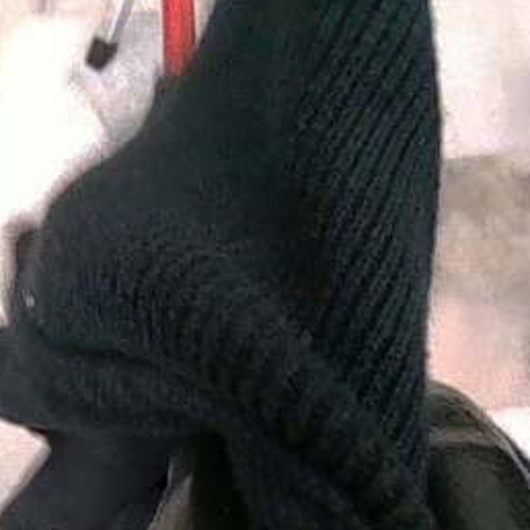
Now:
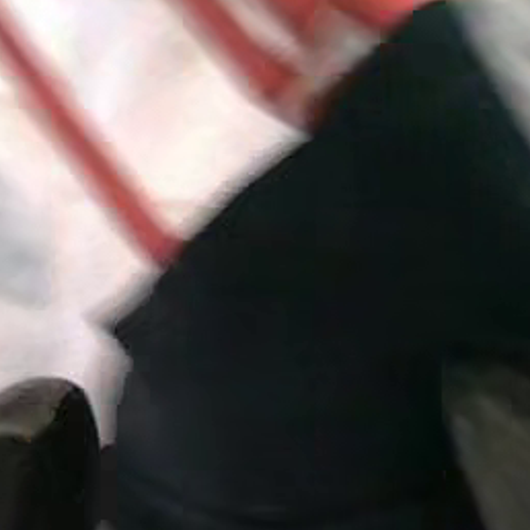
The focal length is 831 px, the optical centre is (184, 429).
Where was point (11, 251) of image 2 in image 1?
out of view
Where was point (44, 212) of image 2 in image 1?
out of view
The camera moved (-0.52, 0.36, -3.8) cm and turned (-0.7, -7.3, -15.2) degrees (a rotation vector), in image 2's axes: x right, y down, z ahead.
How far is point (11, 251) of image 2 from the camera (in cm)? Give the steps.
In image 1: out of view, so can't triangulate
Depth: about 84.3 cm
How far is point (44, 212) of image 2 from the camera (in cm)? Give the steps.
In image 1: out of view, so can't triangulate
Depth: about 85.7 cm
